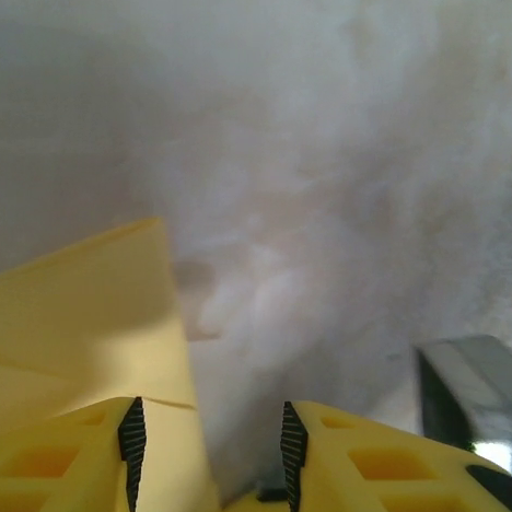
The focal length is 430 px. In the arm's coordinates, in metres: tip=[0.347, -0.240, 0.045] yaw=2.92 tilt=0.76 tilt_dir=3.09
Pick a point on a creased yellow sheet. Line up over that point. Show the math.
Creased yellow sheet: at (76, 329)
Spot straight below the gripper: (144, 369)
Offset right in the picture ≈ -0.017 m
Offset up in the picture ≈ 0.018 m
Picture right, in the arm's axes = (cos(yaw), sin(yaw)) = (cos(2.92), sin(2.92)) = (-0.976, 0.220)
Picture up, in the arm's axes = (-sin(yaw), cos(yaw)) = (-0.220, -0.976)
Move = offset right * picture right + offset up * picture up = -0.017 * (-0.976, 0.220) + 0.018 * (-0.220, -0.976) = (0.013, -0.021) m
Target = tip + move = (0.347, -0.240) + (0.013, -0.021) = (0.360, -0.261) m
Length of the move = sqrt(0.013^2 + (-0.021)^2) = 0.025 m
Lined up before the move (within 0.02 m)? 0.025 >= 0.02, so no
